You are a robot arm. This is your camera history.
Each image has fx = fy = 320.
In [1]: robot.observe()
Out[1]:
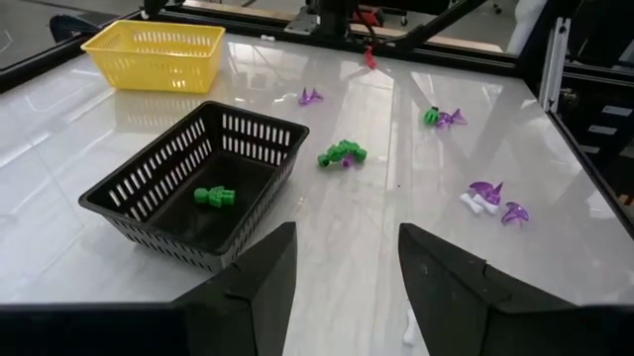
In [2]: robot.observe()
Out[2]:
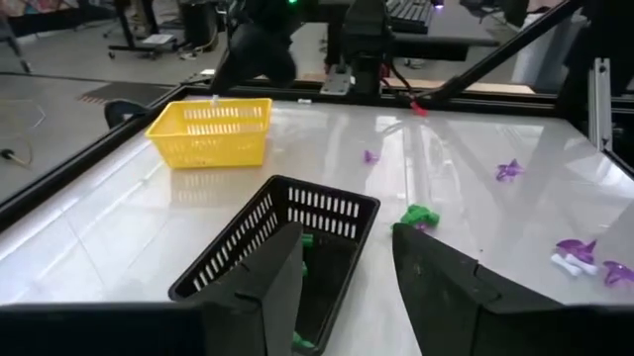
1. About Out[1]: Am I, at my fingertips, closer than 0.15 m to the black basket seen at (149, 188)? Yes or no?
no
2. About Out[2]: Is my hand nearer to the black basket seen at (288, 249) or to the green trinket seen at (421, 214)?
Relative to the fingertips, the closer of the black basket seen at (288, 249) and the green trinket seen at (421, 214) is the black basket.
